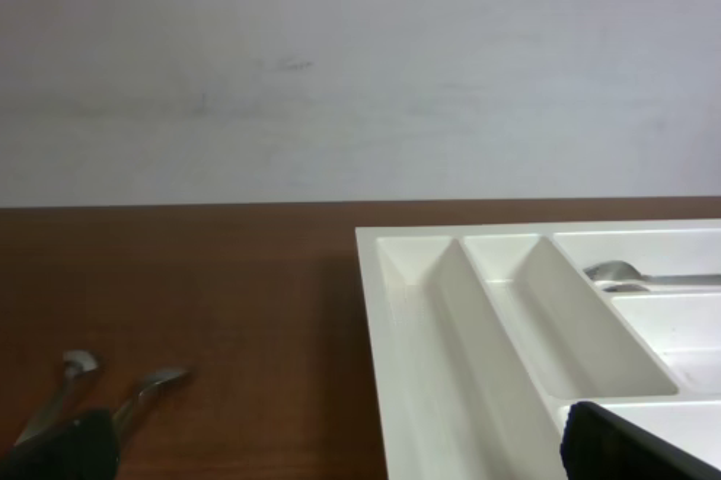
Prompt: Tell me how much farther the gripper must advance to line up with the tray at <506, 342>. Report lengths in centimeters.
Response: approximately 18.4 centimeters

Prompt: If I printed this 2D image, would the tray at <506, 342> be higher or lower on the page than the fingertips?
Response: higher

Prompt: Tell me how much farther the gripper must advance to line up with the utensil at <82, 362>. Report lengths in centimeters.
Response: approximately 21.3 centimeters

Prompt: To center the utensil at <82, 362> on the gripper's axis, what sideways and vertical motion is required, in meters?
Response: 0.196 meters to the left and 0.151 meters down

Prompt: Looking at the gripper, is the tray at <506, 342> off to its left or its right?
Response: right

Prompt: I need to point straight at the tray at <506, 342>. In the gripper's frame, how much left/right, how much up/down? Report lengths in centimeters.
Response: 10.7 centimeters to the right and 11.1 centimeters down

